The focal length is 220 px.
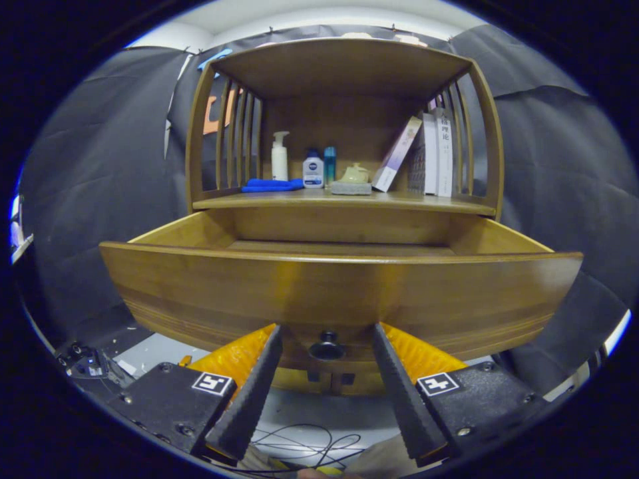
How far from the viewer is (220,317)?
15.3 centimetres

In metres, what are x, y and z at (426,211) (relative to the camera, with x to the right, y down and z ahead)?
(0.226, -0.069, 0.419)

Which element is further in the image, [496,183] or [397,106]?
[397,106]

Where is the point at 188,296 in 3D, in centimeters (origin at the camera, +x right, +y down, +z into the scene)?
(-10.9, 5.3, 15.2)

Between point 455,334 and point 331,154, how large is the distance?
574 millimetres

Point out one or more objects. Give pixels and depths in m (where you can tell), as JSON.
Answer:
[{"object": "countertop", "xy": [428, 201]}, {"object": "small dark knob", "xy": [327, 347], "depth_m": 0.129}, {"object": "grey block", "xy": [351, 189], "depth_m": 0.361}, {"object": "white pump bottle", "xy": [279, 158], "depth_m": 0.558}, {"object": "top shelf", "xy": [342, 63]}, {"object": "blue cloth", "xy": [272, 185], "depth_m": 0.520}]

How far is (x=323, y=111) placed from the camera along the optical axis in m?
0.56

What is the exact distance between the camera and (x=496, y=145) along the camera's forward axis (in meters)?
0.24

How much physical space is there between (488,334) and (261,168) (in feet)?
2.32

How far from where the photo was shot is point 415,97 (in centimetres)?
48.1

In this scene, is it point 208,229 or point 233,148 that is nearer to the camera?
point 208,229

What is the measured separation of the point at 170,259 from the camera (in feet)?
0.47

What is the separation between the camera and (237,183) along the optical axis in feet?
1.71

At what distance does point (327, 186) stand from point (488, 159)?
17.34 inches

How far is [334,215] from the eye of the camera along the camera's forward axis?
0.45 meters

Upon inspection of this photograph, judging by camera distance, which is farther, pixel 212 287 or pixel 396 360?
pixel 212 287

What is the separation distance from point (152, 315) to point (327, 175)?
569 mm

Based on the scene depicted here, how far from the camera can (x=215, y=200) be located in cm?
35.7
